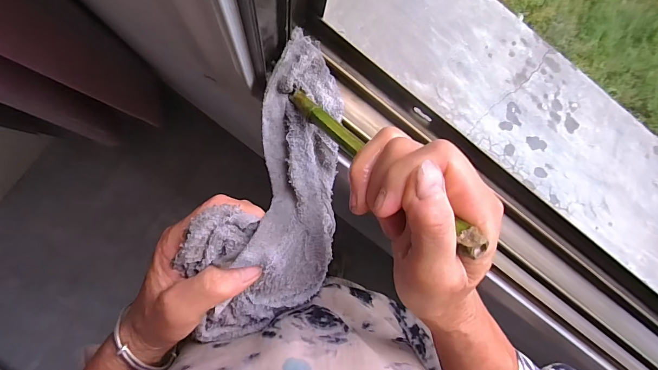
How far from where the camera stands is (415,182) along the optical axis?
0.174 meters

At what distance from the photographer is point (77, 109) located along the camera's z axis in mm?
897

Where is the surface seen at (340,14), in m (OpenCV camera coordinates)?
(0.010, -0.145, 0.316)

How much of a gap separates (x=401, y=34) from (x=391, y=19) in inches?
0.62

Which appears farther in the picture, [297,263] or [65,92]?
[65,92]

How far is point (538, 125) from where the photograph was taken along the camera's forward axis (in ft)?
1.120

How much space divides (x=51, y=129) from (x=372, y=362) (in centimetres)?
128.4

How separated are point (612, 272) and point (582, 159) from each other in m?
0.101

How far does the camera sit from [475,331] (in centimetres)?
23.1

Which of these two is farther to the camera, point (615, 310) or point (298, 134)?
point (615, 310)

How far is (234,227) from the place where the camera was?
0.788ft

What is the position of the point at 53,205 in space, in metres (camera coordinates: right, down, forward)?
(-0.875, 0.066, 1.184)

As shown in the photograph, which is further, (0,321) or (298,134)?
(0,321)

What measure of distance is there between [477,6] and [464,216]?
0.249 metres

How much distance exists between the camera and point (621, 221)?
347 mm

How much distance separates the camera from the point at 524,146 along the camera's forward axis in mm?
338

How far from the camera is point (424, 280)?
0.182m

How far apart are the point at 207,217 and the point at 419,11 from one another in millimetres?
254

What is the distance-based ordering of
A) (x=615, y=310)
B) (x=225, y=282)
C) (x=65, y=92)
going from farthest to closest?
(x=65, y=92), (x=615, y=310), (x=225, y=282)

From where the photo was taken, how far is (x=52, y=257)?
120.0 centimetres

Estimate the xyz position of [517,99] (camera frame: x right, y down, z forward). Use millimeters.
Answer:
(173, -79, 342)

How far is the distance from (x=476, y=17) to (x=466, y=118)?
9.6 cm

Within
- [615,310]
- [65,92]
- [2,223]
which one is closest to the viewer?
[615,310]
